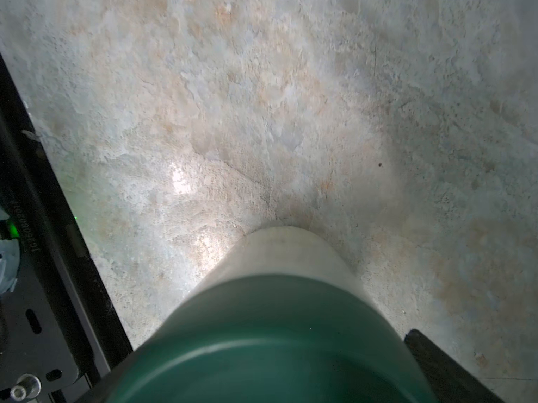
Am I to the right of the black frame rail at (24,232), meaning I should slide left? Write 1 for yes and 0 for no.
1

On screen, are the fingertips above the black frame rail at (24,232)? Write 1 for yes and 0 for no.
0.

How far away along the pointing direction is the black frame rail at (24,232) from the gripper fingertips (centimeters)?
Roughly 6.4 centimeters ahead of the tips.

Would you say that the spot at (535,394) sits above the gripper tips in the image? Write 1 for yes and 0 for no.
0.

